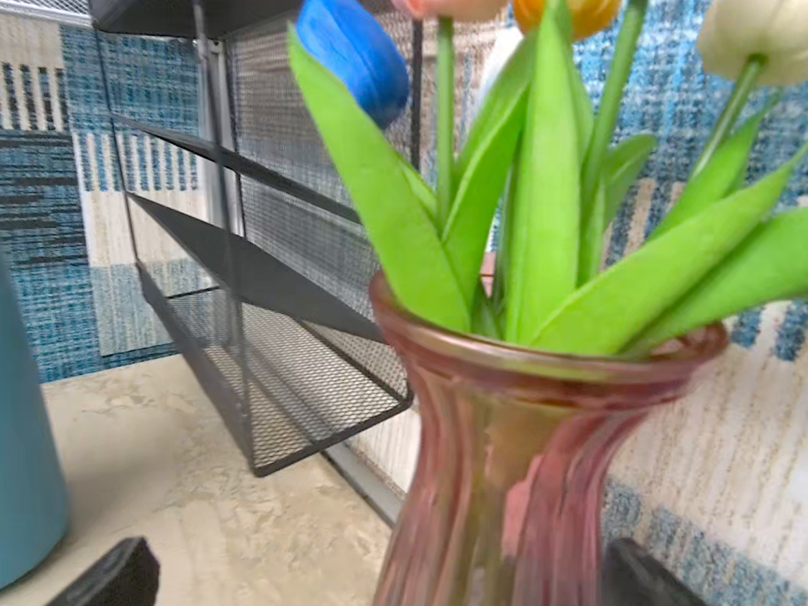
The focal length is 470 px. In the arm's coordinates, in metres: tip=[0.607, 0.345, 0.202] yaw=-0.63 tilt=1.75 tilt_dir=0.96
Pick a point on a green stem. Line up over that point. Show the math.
Green stem: at (744, 89)
Spot straight below the gripper: below the image
Error right in the image: about 0.096 m
Error up in the image: about 0.064 m
Image right, in the arm's axes = (cos(yaw), sin(yaw)) = (cos(-0.63), sin(-0.63)) = (0.808, -0.589)
Image up, in the arm's axes = (-sin(yaw), cos(yaw)) = (0.589, 0.808)
Move = error right * image right + error up * image up = 0.096 * (0.808, -0.589) + 0.064 * (0.589, 0.808) = (0.115, -0.005) m
Target = tip + move = (0.607, 0.345) + (0.115, -0.005) = (0.722, 0.340) m
Distance to move = sqrt(0.115^2 + (-0.005)^2) = 0.115 m
Lined up to begin with (within 0.02 m)? 0.115 >= 0.02, so no
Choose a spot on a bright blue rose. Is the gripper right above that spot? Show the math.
Bright blue rose: at (341, 34)
Spot straight below the gripper: below the image
Error right in the image: about -0.019 m
Error up in the image: about 0.087 m
Image right, in the arm's axes = (cos(yaw), sin(yaw)) = (cos(-0.63), sin(-0.63)) = (0.808, -0.589)
Image up, in the arm's axes = (-sin(yaw), cos(yaw)) = (0.589, 0.808)
Move = error right * image right + error up * image up = -0.019 * (0.808, -0.589) + 0.087 * (0.589, 0.808) = (0.036, 0.081) m
Target = tip + move = (0.607, 0.345) + (0.036, 0.081) = (0.643, 0.426) m
Distance to move = sqrt(0.036^2 + 0.081^2) = 0.089 m
Lined up (within 0.02 m)? 0.089 >= 0.02, so no
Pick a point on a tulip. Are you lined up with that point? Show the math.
Tulip: at (780, 12)
Spot straight below the gripper: below the image
Error right in the image: about 0.095 m
Error up in the image: about 0.057 m
Image right, in the arm's axes = (cos(yaw), sin(yaw)) = (cos(-0.63), sin(-0.63)) = (0.808, -0.589)
Image up, in the arm's axes = (-sin(yaw), cos(yaw)) = (0.589, 0.808)
Move = error right * image right + error up * image up = 0.095 * (0.808, -0.589) + 0.057 * (0.589, 0.808) = (0.110, -0.010) m
Target = tip + move = (0.607, 0.345) + (0.110, -0.010) = (0.717, 0.335) m
Distance to move = sqrt(0.110^2 + (-0.010)^2) = 0.110 m
Lined up (within 0.02 m)? 0.110 >= 0.02, so no
